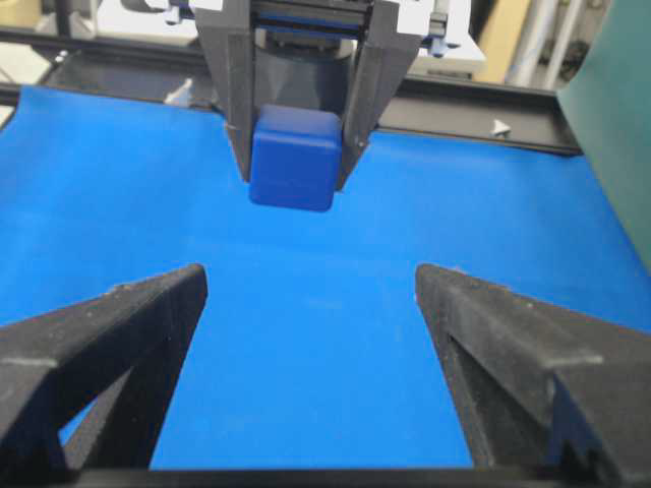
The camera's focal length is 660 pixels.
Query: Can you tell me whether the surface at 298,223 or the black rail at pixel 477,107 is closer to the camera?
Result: The surface at 298,223.
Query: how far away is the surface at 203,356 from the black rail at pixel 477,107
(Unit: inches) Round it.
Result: 23in.
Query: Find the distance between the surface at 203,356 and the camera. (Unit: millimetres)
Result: 491mm.
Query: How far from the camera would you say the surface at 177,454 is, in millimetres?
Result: 425mm.
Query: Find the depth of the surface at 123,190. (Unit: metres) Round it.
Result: 0.64m.
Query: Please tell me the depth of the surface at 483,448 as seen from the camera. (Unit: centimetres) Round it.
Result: 13cm.
